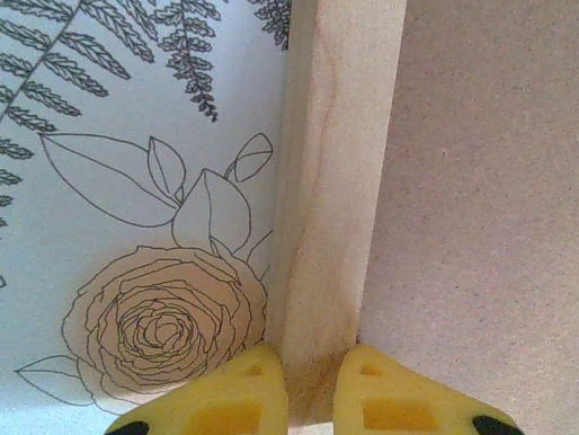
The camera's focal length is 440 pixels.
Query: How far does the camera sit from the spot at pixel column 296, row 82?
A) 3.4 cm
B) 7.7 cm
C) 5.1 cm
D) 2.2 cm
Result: B
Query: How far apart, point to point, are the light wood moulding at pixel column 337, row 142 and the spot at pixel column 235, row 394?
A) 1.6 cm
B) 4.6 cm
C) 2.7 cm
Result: B
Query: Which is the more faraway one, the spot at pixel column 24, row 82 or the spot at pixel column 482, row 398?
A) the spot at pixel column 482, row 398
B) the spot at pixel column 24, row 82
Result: A
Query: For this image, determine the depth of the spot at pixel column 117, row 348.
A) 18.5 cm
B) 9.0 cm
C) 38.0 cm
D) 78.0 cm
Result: B
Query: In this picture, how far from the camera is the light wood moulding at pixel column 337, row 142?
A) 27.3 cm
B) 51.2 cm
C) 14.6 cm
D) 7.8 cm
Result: D
